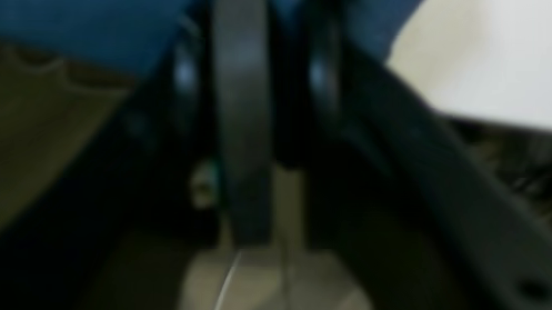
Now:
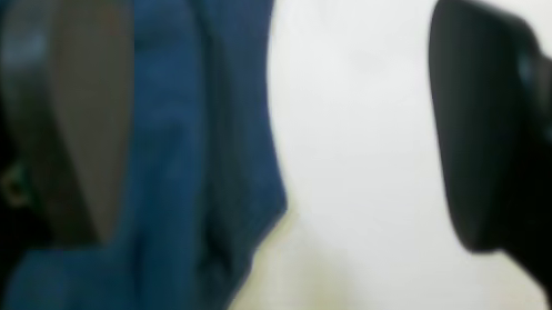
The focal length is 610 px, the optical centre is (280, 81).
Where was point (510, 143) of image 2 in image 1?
on the gripper
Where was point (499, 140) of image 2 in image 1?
on the gripper
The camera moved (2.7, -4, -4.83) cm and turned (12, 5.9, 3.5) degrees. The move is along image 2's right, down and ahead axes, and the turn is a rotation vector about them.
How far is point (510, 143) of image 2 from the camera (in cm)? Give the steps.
Same point in image 1: it moves with the camera, so can't triangulate
Depth by eye ≈ 8.3 cm
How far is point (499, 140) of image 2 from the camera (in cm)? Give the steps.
Same point in image 1: it moves with the camera, so can't triangulate
Depth by eye ≈ 8.6 cm
